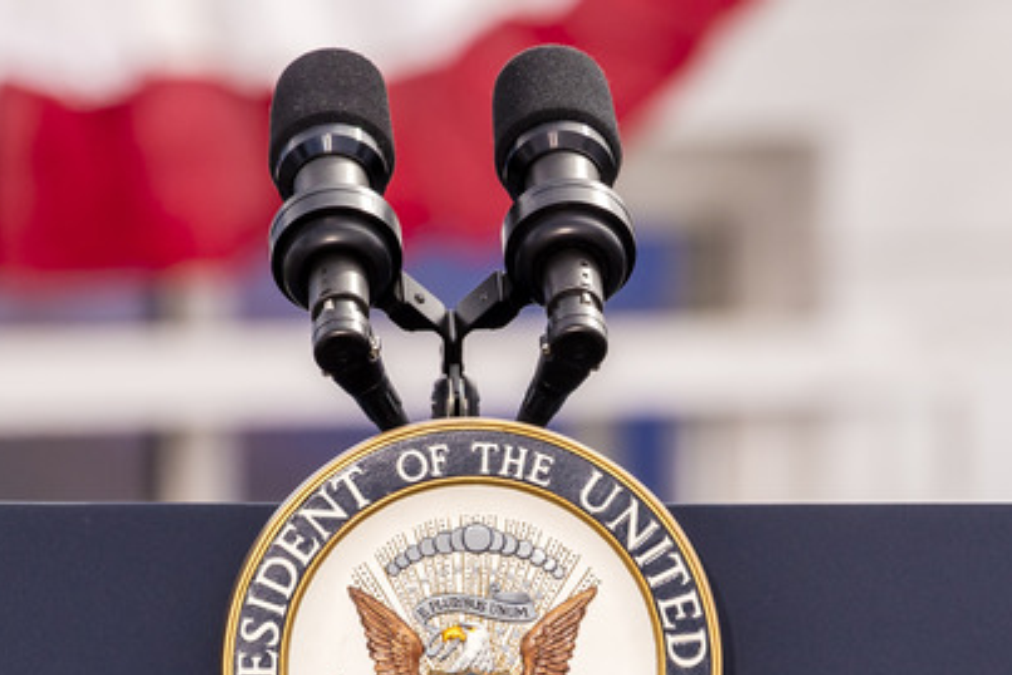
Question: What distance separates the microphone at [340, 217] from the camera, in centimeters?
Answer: 107.4 cm

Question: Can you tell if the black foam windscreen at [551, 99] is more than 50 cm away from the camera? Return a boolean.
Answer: true

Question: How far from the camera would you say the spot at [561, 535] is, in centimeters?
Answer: 105.6 cm

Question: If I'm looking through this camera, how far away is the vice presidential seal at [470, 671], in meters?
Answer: 1.048 m

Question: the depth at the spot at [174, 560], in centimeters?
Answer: 106.4 cm

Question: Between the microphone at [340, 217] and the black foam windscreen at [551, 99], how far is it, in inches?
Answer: 4.1 in

